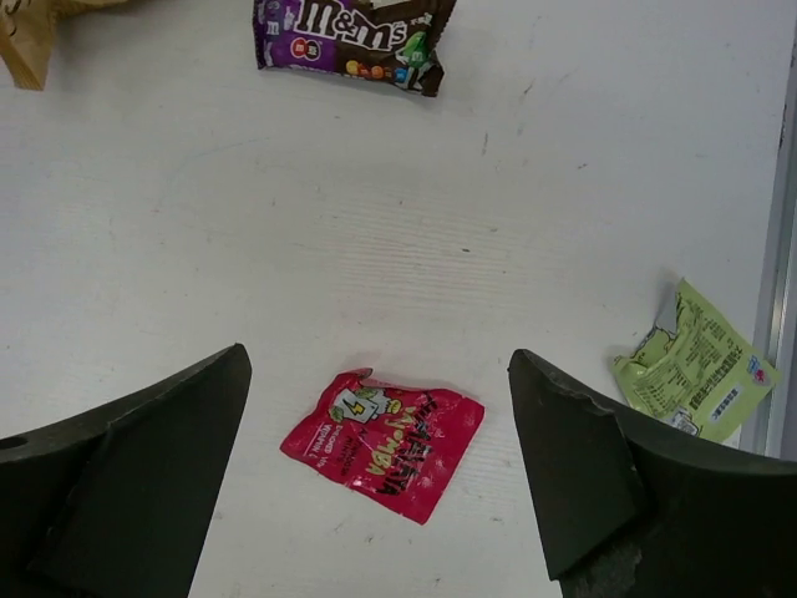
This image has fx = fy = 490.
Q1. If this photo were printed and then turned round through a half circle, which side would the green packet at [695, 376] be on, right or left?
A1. Left.

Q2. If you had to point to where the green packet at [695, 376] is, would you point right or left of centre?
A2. Right.

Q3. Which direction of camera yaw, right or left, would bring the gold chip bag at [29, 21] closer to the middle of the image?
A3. Left.

